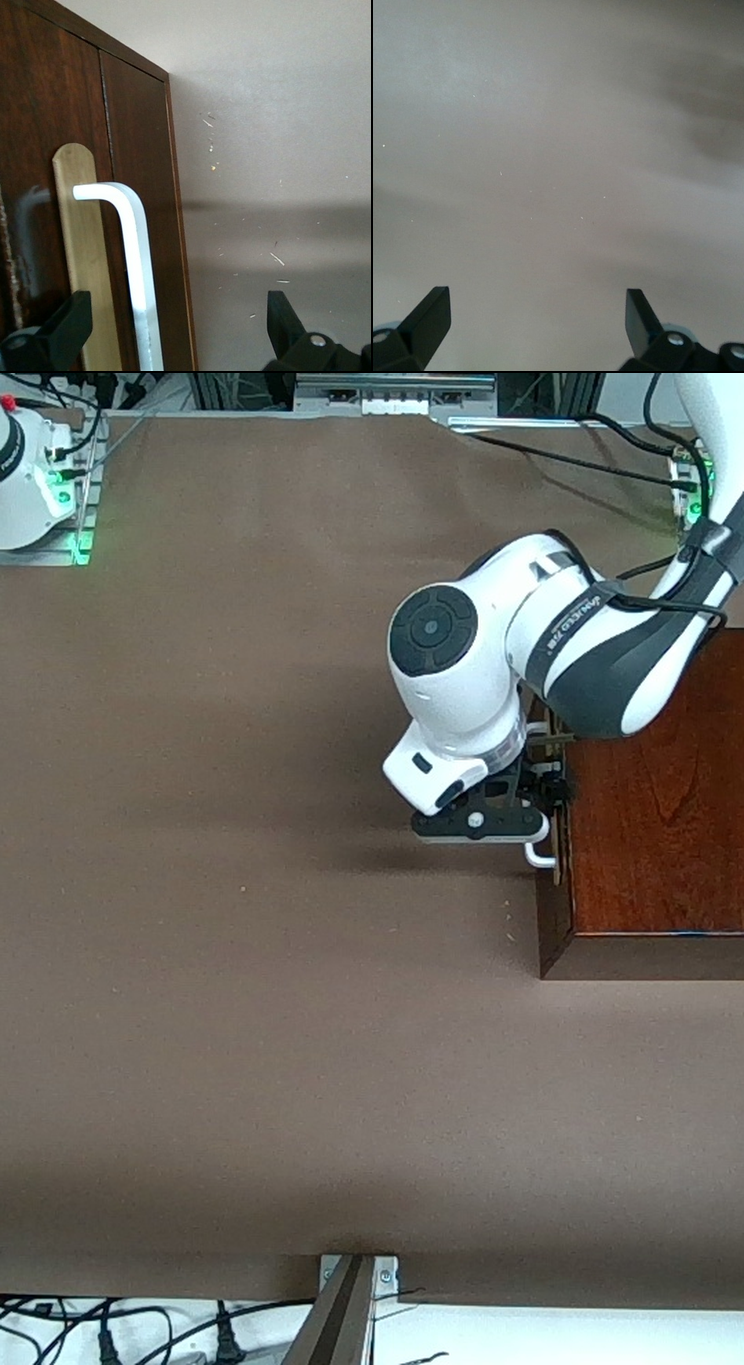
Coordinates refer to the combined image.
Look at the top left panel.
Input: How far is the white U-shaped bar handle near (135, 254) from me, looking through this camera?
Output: I'd estimate 14.3cm.
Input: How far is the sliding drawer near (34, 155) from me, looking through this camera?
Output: I'd estimate 13.1cm.
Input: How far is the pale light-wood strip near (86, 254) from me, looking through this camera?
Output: I'd estimate 15.6cm.
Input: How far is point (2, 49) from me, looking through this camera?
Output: I'd estimate 11.8cm.
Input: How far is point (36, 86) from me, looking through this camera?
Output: I'd estimate 13.4cm.
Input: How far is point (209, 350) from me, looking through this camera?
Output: I'd estimate 31.0cm.
